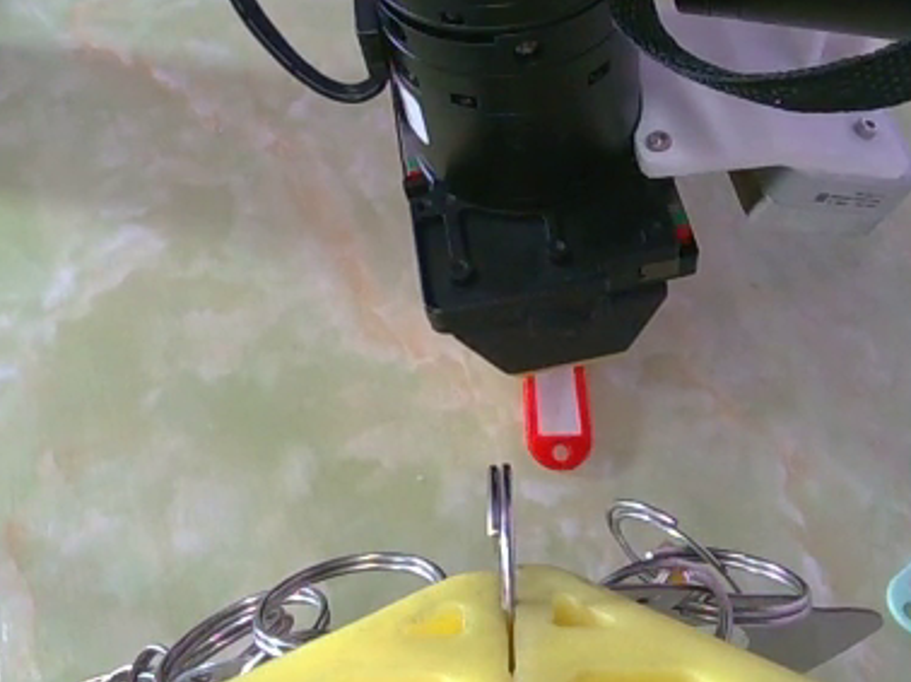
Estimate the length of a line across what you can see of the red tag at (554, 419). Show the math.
Real size ~ 2.2 cm
Opposite edges: (523, 421), (590, 417)
Size in pixels = sqrt((590 - 523)**2 + (421 - 417)**2) = 67 px
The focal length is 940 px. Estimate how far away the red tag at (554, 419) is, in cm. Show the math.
Depth = focal length * real size / size in pixels = 940 * 2.2 / 67 = 30.9 cm
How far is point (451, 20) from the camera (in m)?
0.17
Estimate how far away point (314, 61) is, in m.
0.40
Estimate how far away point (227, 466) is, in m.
0.30
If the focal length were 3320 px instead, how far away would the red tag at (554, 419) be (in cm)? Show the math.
Depth = focal length * real size / size in pixels = 3320 * 2.2 / 67 = 109.0 cm
